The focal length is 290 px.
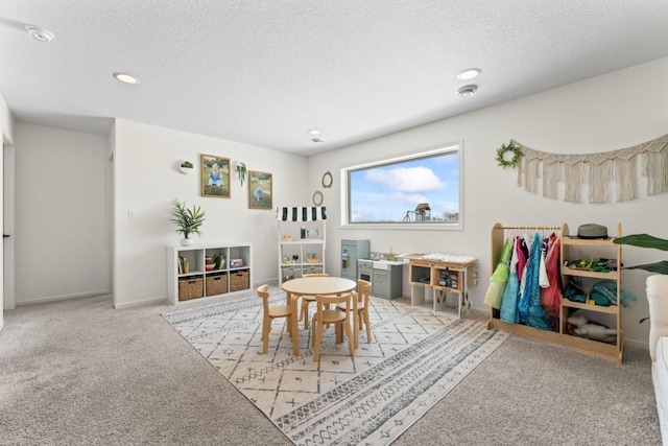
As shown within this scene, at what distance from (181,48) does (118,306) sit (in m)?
3.30

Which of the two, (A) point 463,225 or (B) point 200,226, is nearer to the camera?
(A) point 463,225

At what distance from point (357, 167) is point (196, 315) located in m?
3.34

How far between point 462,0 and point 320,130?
267 centimetres

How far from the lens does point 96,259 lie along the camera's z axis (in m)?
4.54

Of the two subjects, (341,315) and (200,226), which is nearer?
(341,315)

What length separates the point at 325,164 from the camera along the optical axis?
18.6 feet

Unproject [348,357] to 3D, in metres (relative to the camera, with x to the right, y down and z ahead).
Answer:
(0.12, 1.11, 2.42)

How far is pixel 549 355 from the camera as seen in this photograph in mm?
2426

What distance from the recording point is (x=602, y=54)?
2408 mm

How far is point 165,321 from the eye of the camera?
3.33m

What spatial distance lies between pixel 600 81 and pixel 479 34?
5.17 feet

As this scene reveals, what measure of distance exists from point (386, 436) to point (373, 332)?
4.72 feet

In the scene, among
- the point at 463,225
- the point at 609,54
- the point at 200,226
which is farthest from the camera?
the point at 200,226

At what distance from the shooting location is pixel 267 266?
5.37m

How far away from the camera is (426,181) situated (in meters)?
4.34

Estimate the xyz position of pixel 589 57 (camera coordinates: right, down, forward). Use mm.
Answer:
(2130, -1377, 2453)

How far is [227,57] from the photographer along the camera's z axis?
2.44m

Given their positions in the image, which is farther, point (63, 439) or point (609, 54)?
point (609, 54)

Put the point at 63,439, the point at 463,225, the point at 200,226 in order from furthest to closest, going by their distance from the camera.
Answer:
the point at 200,226
the point at 463,225
the point at 63,439

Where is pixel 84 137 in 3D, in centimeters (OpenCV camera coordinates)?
(-377, -129, 443)

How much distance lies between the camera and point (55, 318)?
343 centimetres

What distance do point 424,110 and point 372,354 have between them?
2.81 m
